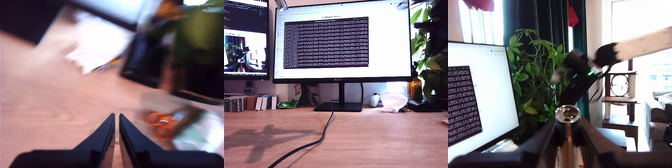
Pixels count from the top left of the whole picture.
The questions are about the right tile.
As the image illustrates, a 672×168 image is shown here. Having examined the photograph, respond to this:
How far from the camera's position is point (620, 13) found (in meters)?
2.374

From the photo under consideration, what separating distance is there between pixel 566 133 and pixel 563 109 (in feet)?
0.056

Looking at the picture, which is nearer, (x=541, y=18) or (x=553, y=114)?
(x=553, y=114)

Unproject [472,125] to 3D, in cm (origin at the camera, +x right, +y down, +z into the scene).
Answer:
(-26.4, 11.0, 46.0)

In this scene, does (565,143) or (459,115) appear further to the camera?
(459,115)

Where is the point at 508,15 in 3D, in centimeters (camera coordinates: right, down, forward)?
(-43.5, -56.9, 126.0)

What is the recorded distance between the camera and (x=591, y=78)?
18.59 inches

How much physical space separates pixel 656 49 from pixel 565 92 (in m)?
0.277

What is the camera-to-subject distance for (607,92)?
7.291ft

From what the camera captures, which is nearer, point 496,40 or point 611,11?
point 496,40

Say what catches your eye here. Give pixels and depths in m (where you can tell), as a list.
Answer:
- leafy houseplant (536, 88)
- grey sofa (658, 119): 1.663 m
- window (655, 66)
- small wooden stand (619, 105): 2.213 m

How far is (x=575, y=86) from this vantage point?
48.3cm

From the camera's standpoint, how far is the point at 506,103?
576mm

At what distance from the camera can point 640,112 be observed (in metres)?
2.234

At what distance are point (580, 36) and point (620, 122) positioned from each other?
1292 millimetres

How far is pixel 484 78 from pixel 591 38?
208.3 cm

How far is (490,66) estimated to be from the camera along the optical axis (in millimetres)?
526

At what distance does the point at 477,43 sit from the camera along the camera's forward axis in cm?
49.4
